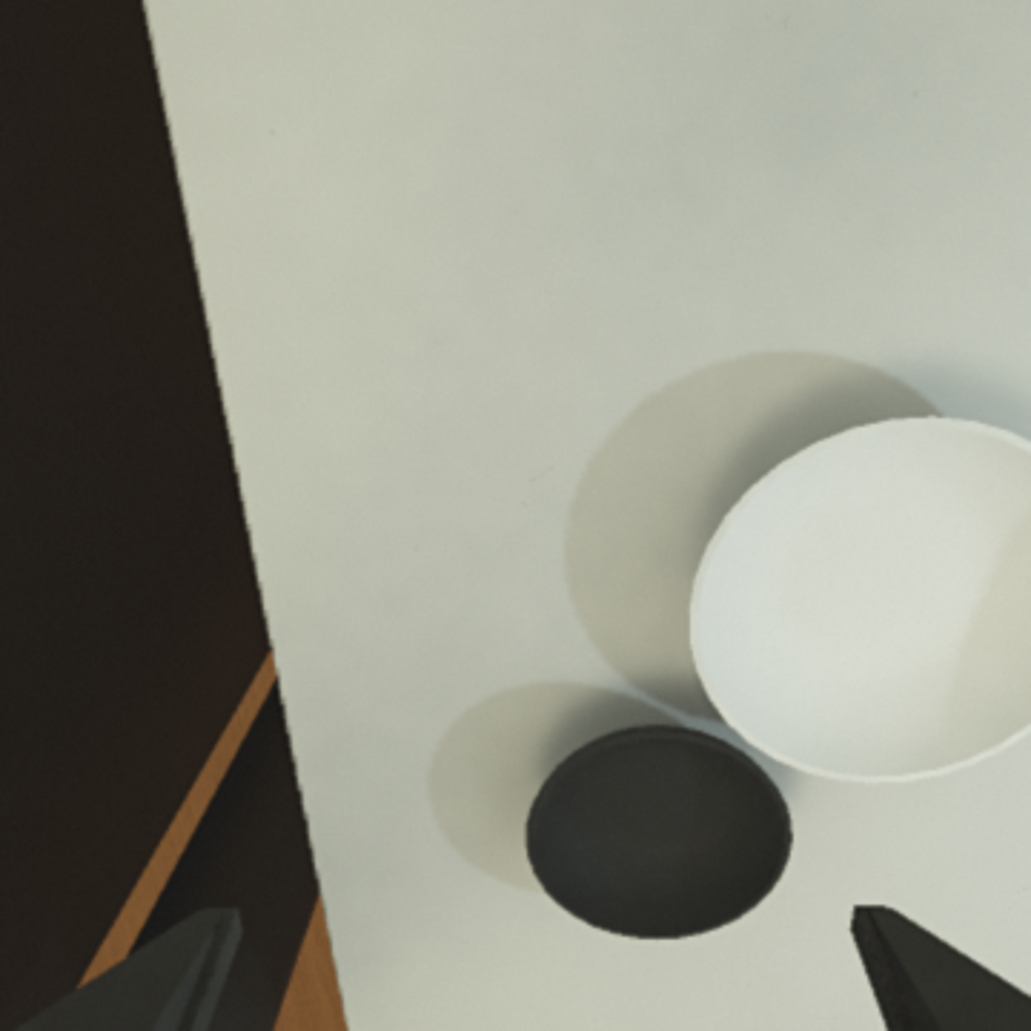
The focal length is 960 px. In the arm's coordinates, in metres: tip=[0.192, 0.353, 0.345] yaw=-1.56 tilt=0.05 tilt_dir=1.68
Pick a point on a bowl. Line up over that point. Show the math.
Bowl: at (903, 599)
Where the gripper would land: (576, 365)
Offset right in the image: about 0.128 m
Offset up in the image: about -0.090 m
Image right, in the arm's axes = (cos(yaw), sin(yaw)) = (cos(-1.56), sin(-1.56)) = (0.011, -1.000)
Image up, in the arm's axes = (-sin(yaw), cos(yaw)) = (1.000, 0.011)
Move = offset right * image right + offset up * image up = 0.128 * (0.011, -1.000) + (-0.090) * (1.000, 0.011) = (-0.089, -0.129) m
New position = tip + move = (0.192, 0.353) + (-0.089, -0.129) = (0.103, 0.224) m
Distance to move = sqrt((-0.089)^2 + (-0.129)^2) = 0.157 m
Lined up to begin with (within 0.02 m)? 0.157 >= 0.02, so no
